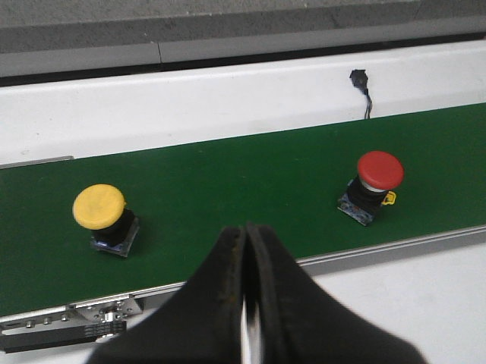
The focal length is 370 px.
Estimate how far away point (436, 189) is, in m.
0.39
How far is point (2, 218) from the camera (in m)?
0.35
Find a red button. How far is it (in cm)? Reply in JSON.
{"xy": [380, 170], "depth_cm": 32.1}
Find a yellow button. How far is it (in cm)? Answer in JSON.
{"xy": [99, 206], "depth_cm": 29.3}
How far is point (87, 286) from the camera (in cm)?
32.4
